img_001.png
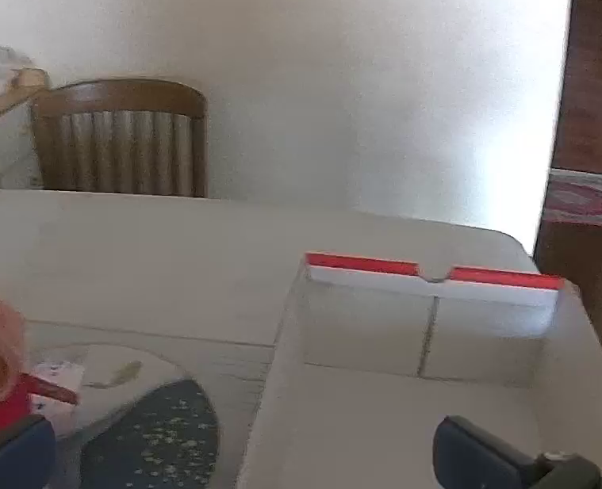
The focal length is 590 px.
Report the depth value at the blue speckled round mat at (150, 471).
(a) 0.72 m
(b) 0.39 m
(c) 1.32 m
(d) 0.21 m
b
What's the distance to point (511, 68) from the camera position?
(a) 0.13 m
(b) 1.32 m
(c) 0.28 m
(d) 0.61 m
b
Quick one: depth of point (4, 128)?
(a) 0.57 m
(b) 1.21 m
b
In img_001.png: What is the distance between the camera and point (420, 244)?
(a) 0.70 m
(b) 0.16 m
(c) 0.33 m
a
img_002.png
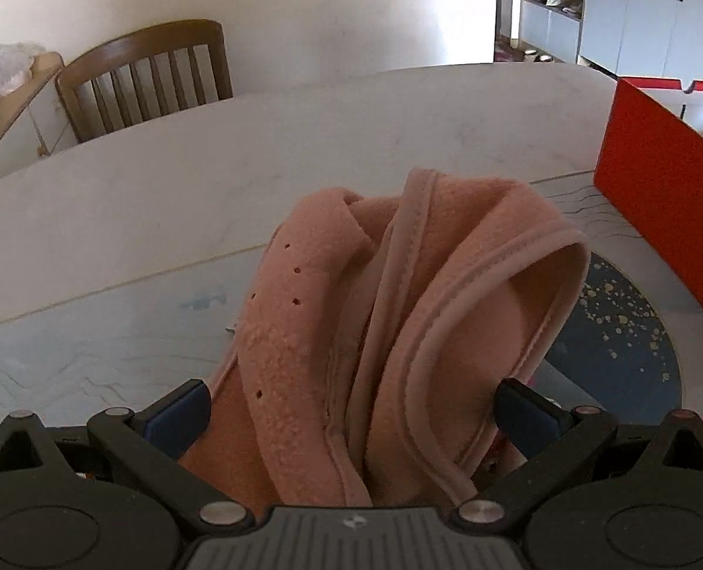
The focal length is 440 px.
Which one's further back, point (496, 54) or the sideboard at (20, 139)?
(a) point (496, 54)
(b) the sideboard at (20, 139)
a
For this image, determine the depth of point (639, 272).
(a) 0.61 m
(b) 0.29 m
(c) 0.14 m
b
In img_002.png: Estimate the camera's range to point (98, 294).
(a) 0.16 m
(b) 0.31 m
b
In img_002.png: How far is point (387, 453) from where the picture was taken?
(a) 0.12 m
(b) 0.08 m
a
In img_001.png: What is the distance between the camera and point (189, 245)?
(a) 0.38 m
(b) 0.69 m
b
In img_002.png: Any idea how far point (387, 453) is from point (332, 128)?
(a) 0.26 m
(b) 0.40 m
b
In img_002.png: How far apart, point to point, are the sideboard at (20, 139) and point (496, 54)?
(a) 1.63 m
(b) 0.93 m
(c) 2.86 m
c
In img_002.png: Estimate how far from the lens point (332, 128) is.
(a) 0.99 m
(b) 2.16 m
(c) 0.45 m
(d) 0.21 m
c
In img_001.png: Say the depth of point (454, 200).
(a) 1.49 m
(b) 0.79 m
a
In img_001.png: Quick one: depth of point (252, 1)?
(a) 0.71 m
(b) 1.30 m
b
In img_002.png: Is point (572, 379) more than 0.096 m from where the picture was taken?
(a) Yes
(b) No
a
